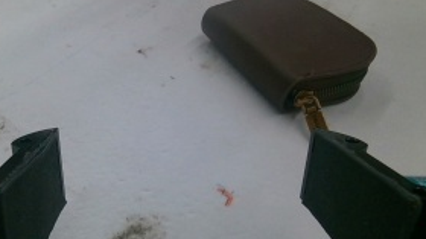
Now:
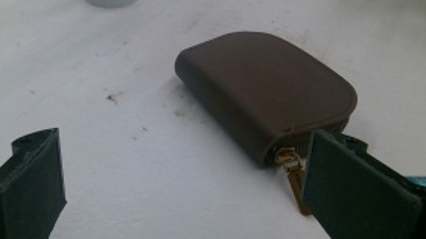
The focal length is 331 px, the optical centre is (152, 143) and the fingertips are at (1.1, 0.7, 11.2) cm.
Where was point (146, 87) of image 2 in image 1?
[174, 43]
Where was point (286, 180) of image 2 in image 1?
[305, 122]
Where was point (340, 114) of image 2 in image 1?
[358, 64]
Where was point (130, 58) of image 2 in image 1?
[158, 19]
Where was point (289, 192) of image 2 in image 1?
[307, 133]
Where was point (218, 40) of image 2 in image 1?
out of view
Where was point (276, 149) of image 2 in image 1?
[295, 93]
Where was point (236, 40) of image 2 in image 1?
[260, 0]
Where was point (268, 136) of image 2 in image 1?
[288, 80]
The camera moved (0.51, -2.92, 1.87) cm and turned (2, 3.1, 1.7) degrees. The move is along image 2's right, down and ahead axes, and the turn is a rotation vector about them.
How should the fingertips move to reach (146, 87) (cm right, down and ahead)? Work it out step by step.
In image 1: (174, 43)
Lens distortion: small
Without the rotation = (174, 43) rotated by (-2, -3.1, -1.7) degrees = (153, 55)
Disparity in y = 55 − 87 = -32 px
Pixels from centre = 55 − 143 = -88 px
Depth = (focal length × move down − pixels from centre × move ahead) / disparity = (331 × (-2.92) − (-88) × 1.87) / (-32) = (-966.52 − (-164.56)) / (-32) = -801.96 / (-32) = 25.1 cm
Right of the camera = (x − centre x) × depth / focal length = (146 − 152) × 25.1 / 331 = -0.5 cm
Down from the camera = (y − centre y) × depth / focal length = (87 − 143) × 25.1 / 331 = -4.2 cm
Offset = (right, down, depth) − fingertips = (-0.5, -4.2, 25.1) − (1.1, 0.7, 11.2) = (-1.6, -4.9, 13.9) cm
Would the fingertips close on that exact spot? no
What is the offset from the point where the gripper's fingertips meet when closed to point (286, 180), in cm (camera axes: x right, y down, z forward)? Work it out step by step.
In image 1: (305, 122)
Lens distortion: small
Without the rotation = (305, 122) rotated by (-2, -3.1, -1.7) degrees = (283, 130)
Disparity in y = 130 − 180 = -50 px
Pixels from centre = 130 − 143 = -13 px
Depth = (focal length × move down − pixels from centre × move ahead) / disparity = (331 × (-2.92) − (-13) × 1.87) / (-50) = (-966.52 − (-24.31)) / (-50) = -942.21 / (-50) = 18.8 cm
Right of the camera = (x − centre x) × depth / focal length = (286 − 152) × 18.8 / 331 = 7.6 cm
Down from the camera = (y − centre y) × depth / focal length = (180 − 143) × 18.8 / 331 = 2.1 cm
Offset = (right, down, depth) − fingertips = (7.6, 2.1, 18.8) − (1.1, 0.7, 11.2) = (6.5, 1.4, 7.6) cm
Would the fingertips close on that exact spot? no
